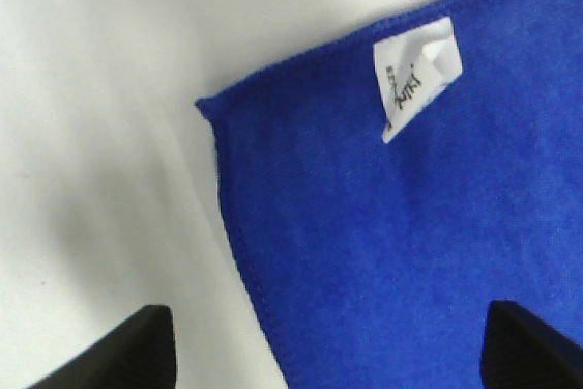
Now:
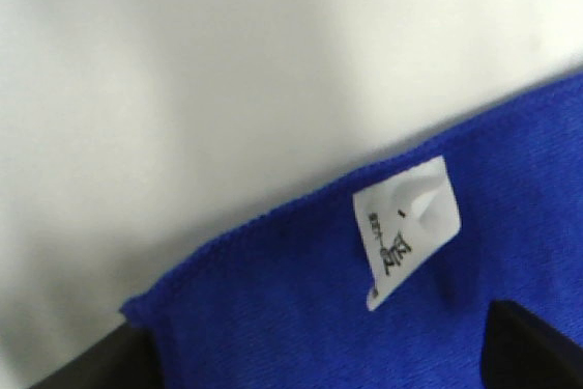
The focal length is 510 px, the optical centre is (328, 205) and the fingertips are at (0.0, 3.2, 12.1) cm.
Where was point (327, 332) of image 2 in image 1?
[348, 168]
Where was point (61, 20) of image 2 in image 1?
out of view
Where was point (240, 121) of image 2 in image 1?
out of view
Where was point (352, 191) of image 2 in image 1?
[373, 41]
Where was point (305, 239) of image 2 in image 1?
[333, 82]
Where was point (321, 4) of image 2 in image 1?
out of view
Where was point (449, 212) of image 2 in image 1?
[454, 59]
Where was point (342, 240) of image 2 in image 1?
[362, 88]
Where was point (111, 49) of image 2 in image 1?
out of view
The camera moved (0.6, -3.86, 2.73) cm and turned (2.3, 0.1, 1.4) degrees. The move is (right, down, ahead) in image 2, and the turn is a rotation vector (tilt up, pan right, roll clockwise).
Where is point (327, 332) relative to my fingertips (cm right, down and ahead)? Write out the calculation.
Match in image 1: (348, 168)
Lens distortion: small
Without the rotation = (348, 168) rotated by (-2.3, -0.1, -1.4) degrees = (346, 188)
Parallax in y = 188 − 332 = -144 px
Pixels from centre = 188 − 205 = -17 px
Depth = (focal length × move down − pixels from centre × move ahead) / parallax = (510 × (-3.86) − (-17) × 2.73) / (-144) = (-1968.6 − (-46.41)) / (-144) = -1922.19 / (-144) = 13.3 cm
Right of the camera = (x − centre x) × depth / focal length = (327 − 328) × 13.3 / 510 = 0.0 cm
Down from the camera = (y − centre y) × depth / focal length = (332 − 205) × 13.3 / 510 = 3.3 cm
Offset = (right, down, depth) − fingertips = (0.0, 3.3, 13.3) − (0.0, 3.2, 12.1) = (0.0, 0.1, 1.2) cm
Would closing now pinch that exact spot? maybe
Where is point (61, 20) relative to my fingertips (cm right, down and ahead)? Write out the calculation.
Match in image 1: out of view, so can't triangulate
Depth by eye ≈ 10.7 cm
Right of the camera = (x − centre x) × depth / focal length = (61 − 328) × 10.7 / 510 = -5.6 cm
Down from the camera = (y − centre y) × depth / focal length = (20 − 205) × 10.7 / 510 = -3.9 cm
Offset = (right, down, depth) − fingertips = (-5.6, -3.9, 10.7) − (0.0, 3.2, 12.1) = (-5.6, -7.1, -1.4) cm
Would closing now pinch that exact spot? no
